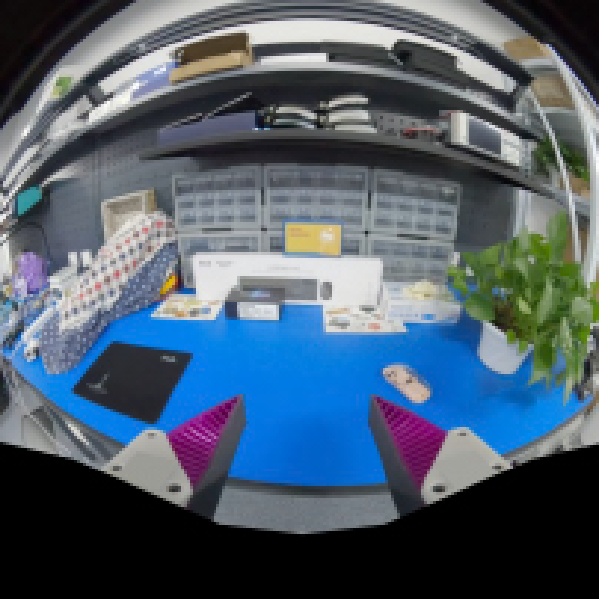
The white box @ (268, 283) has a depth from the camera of 28.3 inches.
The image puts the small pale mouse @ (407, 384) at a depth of 17.1 inches.
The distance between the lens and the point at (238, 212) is 27.7 inches.
